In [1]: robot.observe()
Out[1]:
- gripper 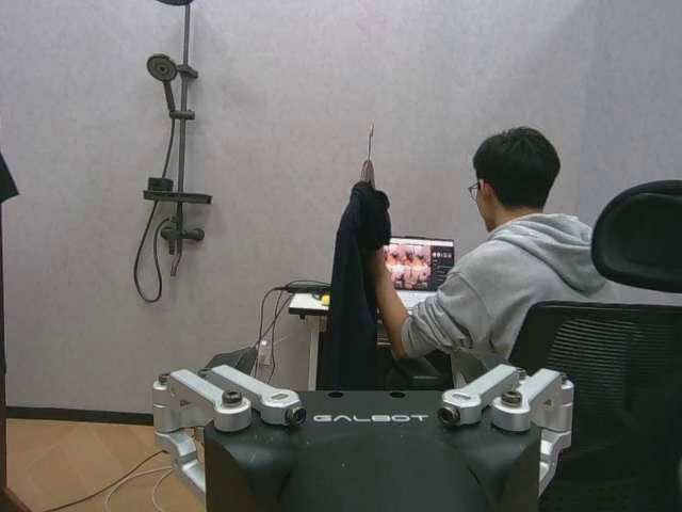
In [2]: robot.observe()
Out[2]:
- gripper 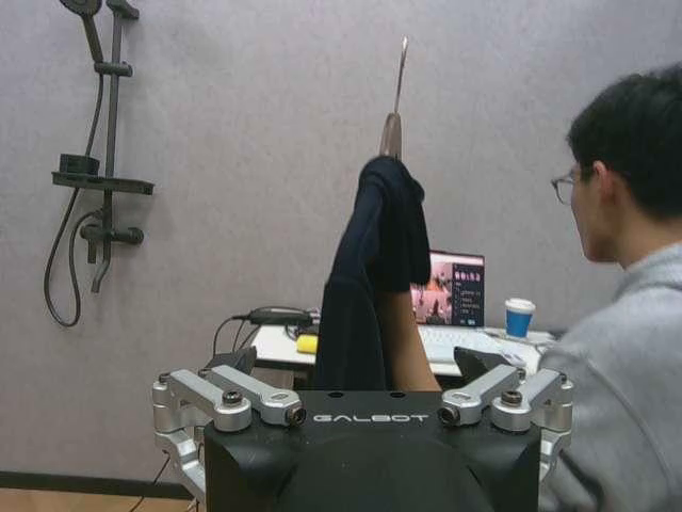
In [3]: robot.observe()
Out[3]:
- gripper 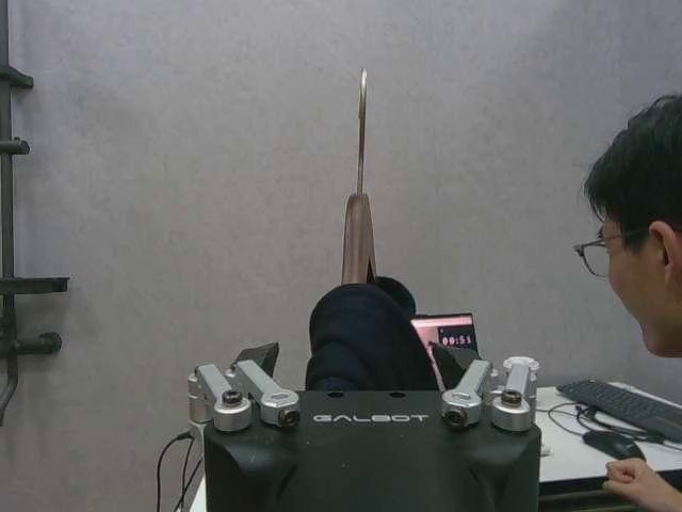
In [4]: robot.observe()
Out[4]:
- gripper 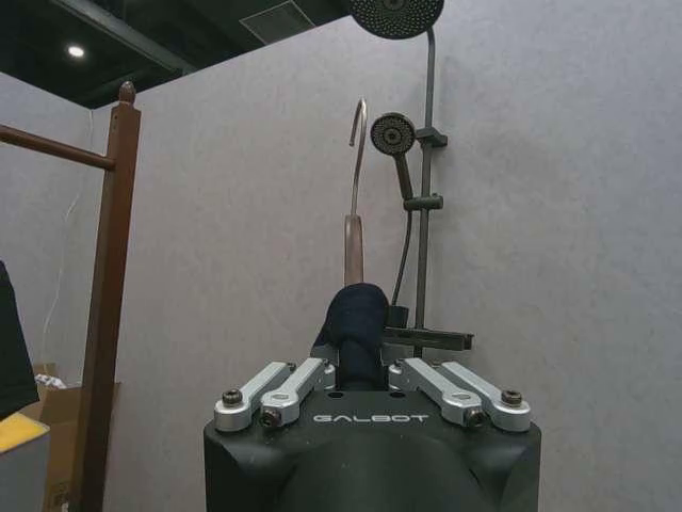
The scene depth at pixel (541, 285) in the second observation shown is 4.8 feet.
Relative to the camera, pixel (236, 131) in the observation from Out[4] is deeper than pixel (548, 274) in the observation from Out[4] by 2.2 feet.
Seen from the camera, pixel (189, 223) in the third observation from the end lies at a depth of 4.7 feet.
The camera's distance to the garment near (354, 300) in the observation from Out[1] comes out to 2.9 feet.
